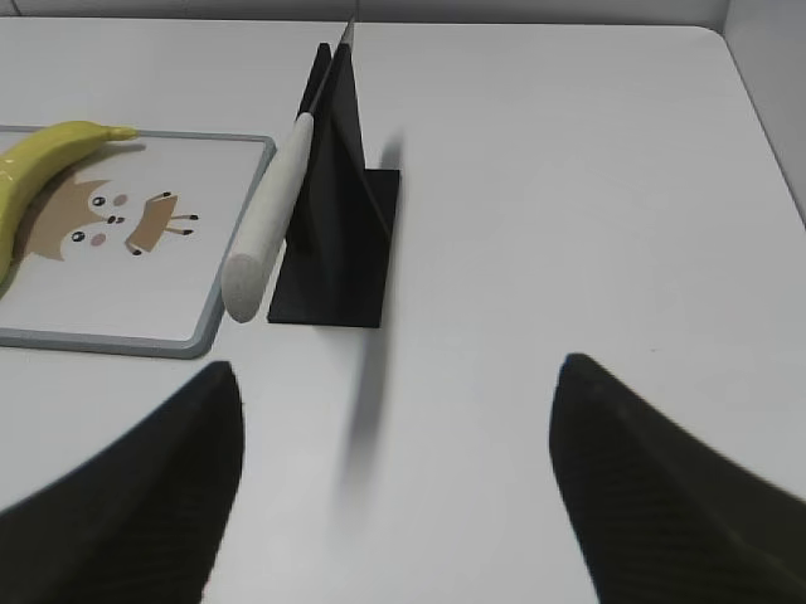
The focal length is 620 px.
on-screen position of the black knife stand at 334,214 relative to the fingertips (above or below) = above
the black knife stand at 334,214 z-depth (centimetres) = 39
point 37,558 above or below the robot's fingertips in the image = below
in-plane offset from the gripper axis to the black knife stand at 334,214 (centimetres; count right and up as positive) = [-4, -5]
